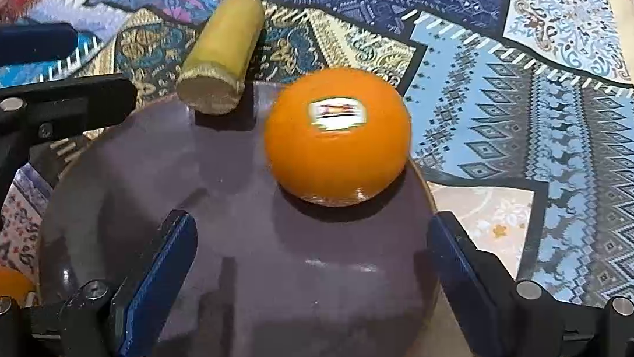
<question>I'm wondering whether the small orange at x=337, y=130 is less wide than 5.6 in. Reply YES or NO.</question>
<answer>YES</answer>
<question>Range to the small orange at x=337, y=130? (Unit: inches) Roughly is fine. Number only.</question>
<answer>5</answer>
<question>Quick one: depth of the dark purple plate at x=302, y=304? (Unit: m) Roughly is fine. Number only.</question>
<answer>0.14</answer>
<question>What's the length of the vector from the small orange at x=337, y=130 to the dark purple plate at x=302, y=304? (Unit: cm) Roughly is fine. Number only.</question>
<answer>7</answer>
